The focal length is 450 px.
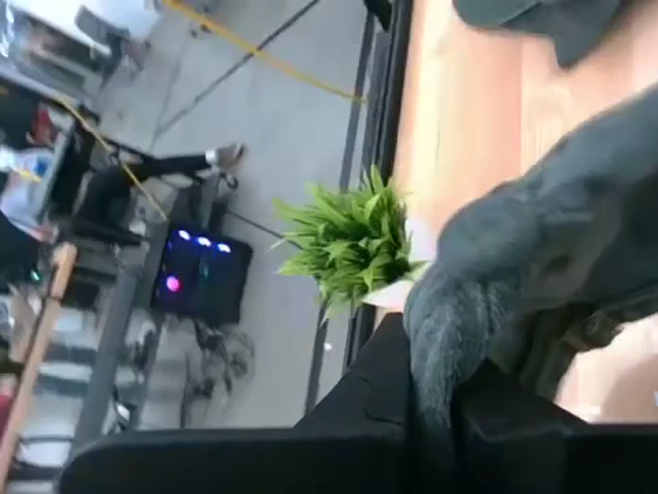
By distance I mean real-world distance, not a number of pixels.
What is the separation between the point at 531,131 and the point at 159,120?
5003 mm

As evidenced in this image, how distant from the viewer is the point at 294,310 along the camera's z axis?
207.3 centimetres

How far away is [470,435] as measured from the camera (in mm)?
59

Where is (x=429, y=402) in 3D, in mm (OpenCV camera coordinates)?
(16, 25, 69)

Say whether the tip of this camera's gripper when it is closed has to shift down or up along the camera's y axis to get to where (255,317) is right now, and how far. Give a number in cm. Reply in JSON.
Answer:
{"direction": "down", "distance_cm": 34.4}

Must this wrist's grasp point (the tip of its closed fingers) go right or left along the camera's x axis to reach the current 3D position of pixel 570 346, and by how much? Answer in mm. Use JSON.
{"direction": "right", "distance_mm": 49}

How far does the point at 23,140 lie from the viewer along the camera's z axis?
2170mm

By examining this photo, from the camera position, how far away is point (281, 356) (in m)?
2.03

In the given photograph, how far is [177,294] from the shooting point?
2259 millimetres

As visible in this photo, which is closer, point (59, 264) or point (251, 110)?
point (59, 264)

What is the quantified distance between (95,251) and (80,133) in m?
0.62

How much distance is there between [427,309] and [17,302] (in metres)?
2.63

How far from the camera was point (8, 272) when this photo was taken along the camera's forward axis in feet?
8.07

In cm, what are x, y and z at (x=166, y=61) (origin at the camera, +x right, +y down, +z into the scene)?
(-178.5, -205.2, 504.8)

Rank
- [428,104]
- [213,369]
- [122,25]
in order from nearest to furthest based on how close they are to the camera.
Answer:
[428,104], [213,369], [122,25]

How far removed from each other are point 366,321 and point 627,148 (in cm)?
38.3

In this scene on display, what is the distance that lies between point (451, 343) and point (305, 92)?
9.063 ft

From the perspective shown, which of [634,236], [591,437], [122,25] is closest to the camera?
[591,437]

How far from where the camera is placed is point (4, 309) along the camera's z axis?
2434 millimetres

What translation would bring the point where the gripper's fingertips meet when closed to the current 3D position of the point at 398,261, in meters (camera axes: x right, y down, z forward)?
(0.036, -0.009, 0.238)

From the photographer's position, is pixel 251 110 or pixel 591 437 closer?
pixel 591 437

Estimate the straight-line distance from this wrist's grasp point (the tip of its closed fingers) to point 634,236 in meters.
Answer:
0.07

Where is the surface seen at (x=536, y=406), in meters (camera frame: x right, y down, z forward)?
(0.029, 0.022, 0.060)

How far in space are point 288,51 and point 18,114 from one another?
1629 millimetres

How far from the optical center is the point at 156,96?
4.92 metres

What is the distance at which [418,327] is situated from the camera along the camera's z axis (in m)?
0.08

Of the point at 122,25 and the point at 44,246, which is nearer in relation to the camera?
the point at 44,246
